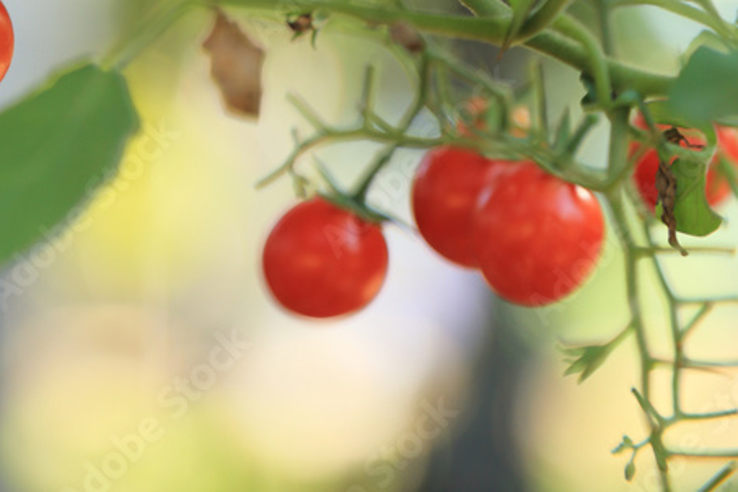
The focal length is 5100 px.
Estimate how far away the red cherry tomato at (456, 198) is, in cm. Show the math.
Edge pixels: (466, 149), (440, 256)
True size ≈ 1.9 cm
Apparent size = √((466 − 440)² + (256 − 149)²) = 110 px
Distance = focal length × true size ÷ apparent size = 5100 × 1.9 ÷ 110 = 88.1 cm
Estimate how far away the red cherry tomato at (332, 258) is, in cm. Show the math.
Edge pixels: (261, 257), (388, 257)
True size ≈ 2.2 cm
Apparent size = 388 − 261 = 127 px
Distance = focal length × true size ÷ apparent size = 5100 × 2.2 ÷ 127 = 88.3 cm
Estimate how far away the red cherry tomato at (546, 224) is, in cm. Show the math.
Edge pixels: (528, 160), (528, 306)
True size ≈ 2.5 cm
Apparent size = 306 − 160 = 146 px
Distance = focal length × true size ÷ apparent size = 5100 × 2.5 ÷ 146 = 87.3 cm
